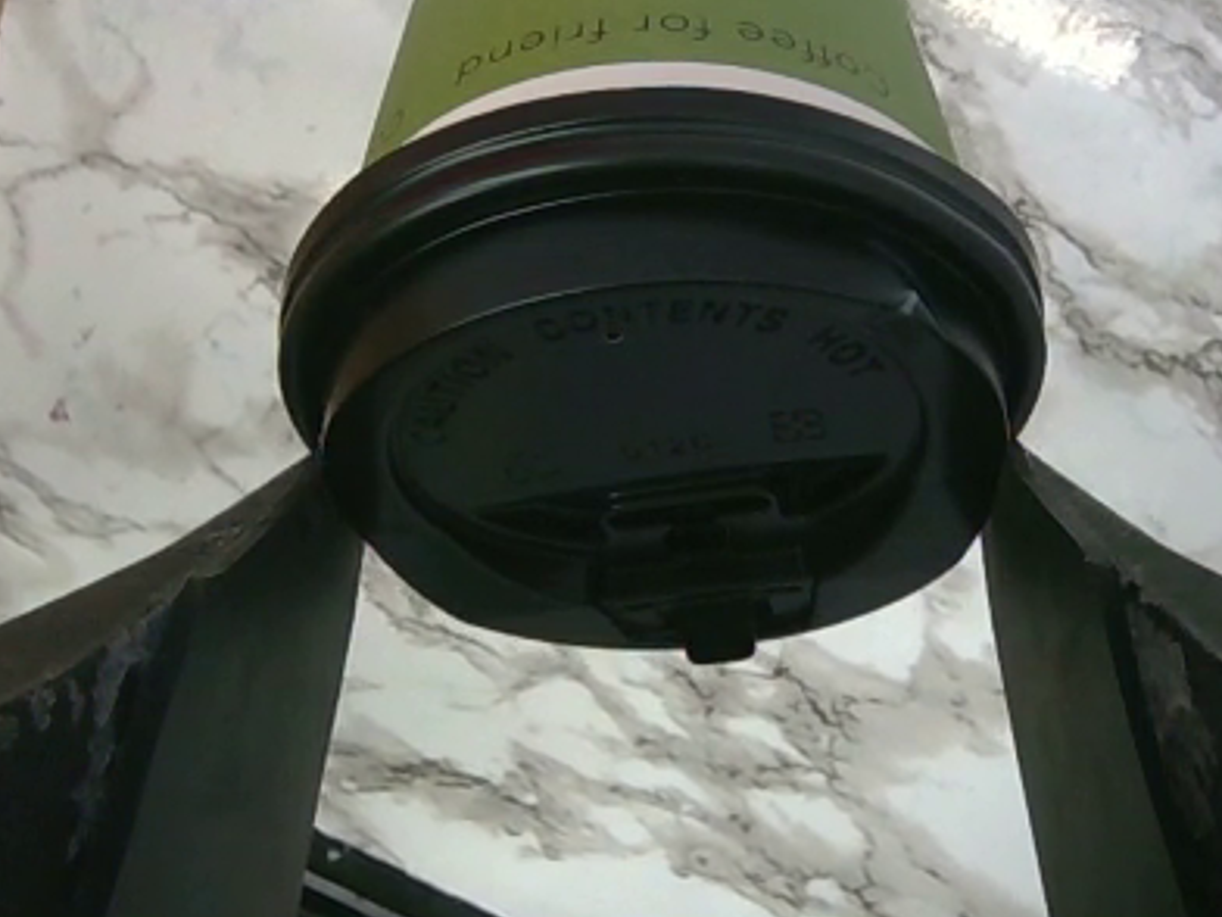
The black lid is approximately 3 inches in width.
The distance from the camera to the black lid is 5 inches.
